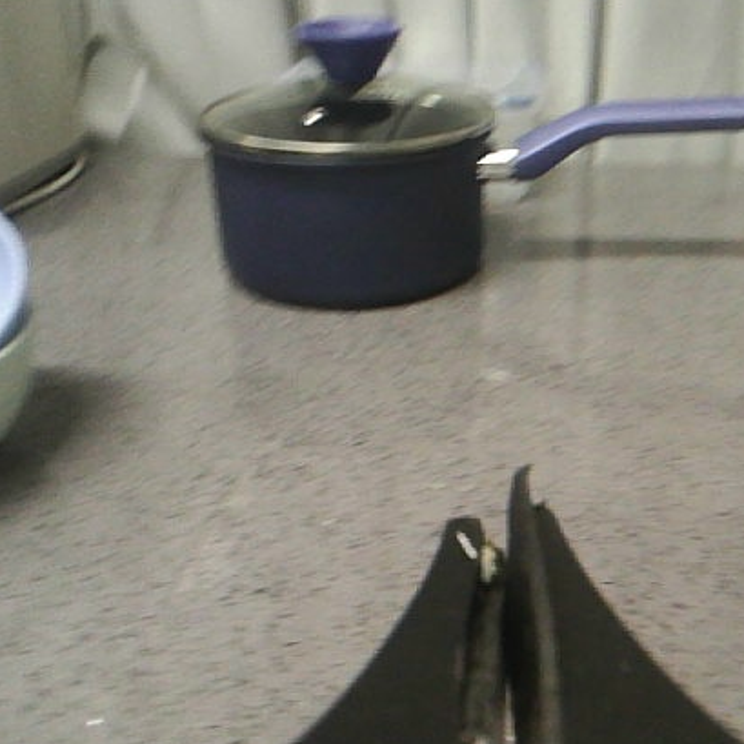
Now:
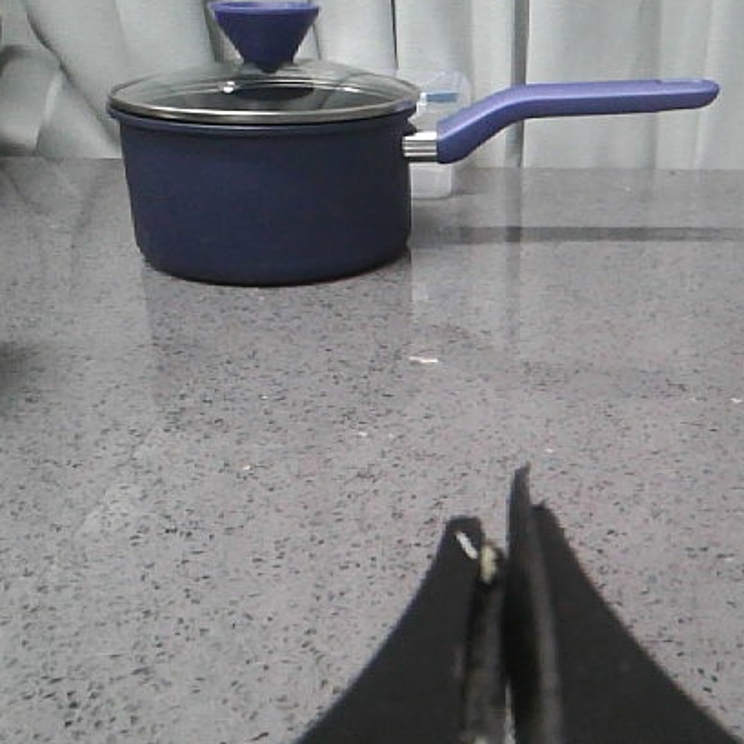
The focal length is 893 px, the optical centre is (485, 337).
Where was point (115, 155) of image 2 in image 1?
[200, 153]
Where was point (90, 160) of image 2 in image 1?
[175, 159]
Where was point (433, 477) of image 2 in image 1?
hidden
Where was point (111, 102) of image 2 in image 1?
[201, 127]
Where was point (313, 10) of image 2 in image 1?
[395, 31]
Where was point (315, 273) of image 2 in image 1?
[390, 296]
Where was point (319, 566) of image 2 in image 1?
hidden
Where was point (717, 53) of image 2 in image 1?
out of view
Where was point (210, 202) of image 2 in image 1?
[290, 231]
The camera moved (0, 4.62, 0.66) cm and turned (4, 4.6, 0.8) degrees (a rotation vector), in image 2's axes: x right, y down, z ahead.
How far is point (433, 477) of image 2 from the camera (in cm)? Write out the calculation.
In image 1: hidden, so can't triangulate
Estimated depth ≈ 30.4 cm
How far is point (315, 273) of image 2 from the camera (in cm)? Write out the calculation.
In image 1: (390, 296)
Lens distortion: small
With the camera's turn undone = (390, 296) rotated by (-4, -4.6, -0.8) degrees = (317, 360)
Parallax in y = 360 - 273 = 87 px
Pixels from centre = 360 - 337 = 23 px
Depth = (focal length * move down - pixels from centre * move ahead) / parallax = (893 * 4.62 - 23 * 0.66) / 87 = (4125.66 - 15.18) / 87 = 4110.48 / 87 = 47.2 cm
